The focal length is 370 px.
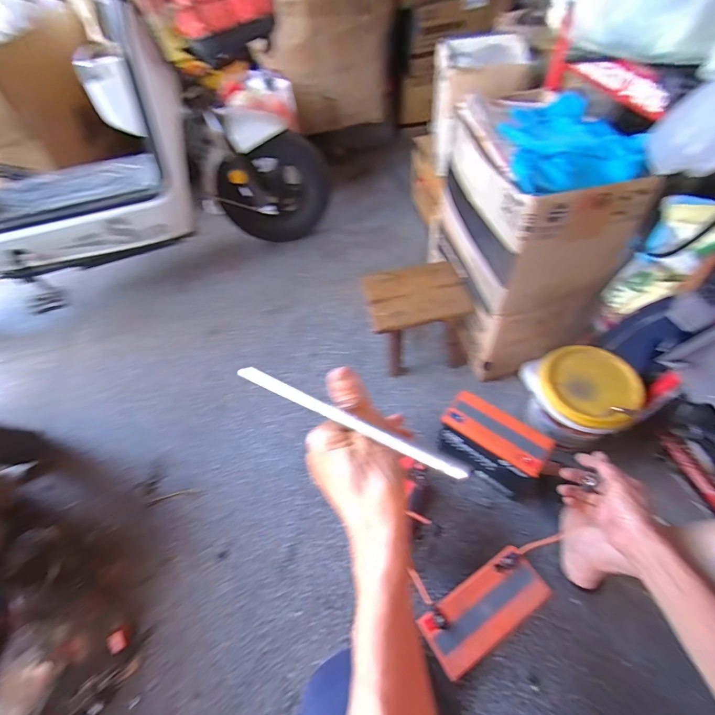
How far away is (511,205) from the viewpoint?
0.597 m

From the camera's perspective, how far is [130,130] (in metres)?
0.907

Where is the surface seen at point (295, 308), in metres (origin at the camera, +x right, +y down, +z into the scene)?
(-0.196, -0.155, 1.153)

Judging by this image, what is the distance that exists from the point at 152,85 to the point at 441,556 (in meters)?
1.240

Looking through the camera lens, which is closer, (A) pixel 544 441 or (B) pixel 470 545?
(A) pixel 544 441

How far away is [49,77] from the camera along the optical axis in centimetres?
124.3

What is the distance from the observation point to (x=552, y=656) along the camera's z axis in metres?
0.624

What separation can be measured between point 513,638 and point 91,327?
1313mm

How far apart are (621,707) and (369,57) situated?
195.5 cm

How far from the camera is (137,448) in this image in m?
0.940

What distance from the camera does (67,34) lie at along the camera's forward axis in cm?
124.2

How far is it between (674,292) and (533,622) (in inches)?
25.22

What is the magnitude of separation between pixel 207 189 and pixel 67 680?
3.978 feet

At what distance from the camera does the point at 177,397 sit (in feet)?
3.322

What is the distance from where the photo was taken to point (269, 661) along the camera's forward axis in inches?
25.44

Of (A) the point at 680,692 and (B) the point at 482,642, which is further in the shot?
(A) the point at 680,692

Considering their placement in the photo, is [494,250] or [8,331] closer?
[494,250]

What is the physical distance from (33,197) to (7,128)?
37.3 centimetres

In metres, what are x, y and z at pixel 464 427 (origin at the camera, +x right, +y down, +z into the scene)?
(0.203, 0.133, 0.695)

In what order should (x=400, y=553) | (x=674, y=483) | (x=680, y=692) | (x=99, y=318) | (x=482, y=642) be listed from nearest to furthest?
(x=400, y=553)
(x=482, y=642)
(x=680, y=692)
(x=674, y=483)
(x=99, y=318)

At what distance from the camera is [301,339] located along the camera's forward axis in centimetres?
108.4

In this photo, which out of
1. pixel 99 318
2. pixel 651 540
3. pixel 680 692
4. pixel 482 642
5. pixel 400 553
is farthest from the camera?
pixel 99 318

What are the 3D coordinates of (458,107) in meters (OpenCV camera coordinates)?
(0.213, -0.527, 0.770)
